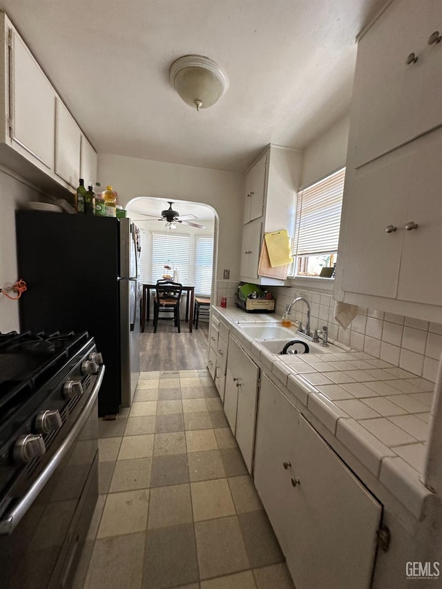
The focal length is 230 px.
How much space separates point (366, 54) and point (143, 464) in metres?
2.49

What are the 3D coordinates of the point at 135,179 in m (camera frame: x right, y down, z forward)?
(-0.90, -1.20, 2.42)

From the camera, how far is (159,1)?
0.96 meters

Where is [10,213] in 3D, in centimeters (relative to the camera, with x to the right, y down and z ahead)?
(-132, -51, 145)

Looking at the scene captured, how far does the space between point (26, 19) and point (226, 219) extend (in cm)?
193

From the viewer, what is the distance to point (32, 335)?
1.11 meters

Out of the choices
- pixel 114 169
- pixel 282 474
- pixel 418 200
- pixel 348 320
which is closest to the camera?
pixel 418 200

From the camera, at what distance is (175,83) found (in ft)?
4.45

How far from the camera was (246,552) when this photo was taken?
1.05 m

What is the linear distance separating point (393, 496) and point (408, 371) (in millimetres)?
718

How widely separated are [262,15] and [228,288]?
2072 millimetres

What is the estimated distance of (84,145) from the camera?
198 cm

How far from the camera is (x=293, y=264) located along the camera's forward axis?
2.14m

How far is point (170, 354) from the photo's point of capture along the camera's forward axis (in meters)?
3.31

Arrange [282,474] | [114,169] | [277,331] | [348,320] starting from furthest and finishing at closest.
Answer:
[114,169] → [277,331] → [348,320] → [282,474]

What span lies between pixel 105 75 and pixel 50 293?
1.41 metres

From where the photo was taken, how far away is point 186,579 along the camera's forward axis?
948 millimetres

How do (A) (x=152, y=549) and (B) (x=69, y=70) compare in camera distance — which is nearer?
(A) (x=152, y=549)

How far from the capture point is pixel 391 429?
66cm

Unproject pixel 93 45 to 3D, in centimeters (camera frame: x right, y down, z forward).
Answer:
(-65, -127, 118)

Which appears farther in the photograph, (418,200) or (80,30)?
(80,30)

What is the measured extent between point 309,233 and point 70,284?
191cm

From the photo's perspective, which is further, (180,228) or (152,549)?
(180,228)
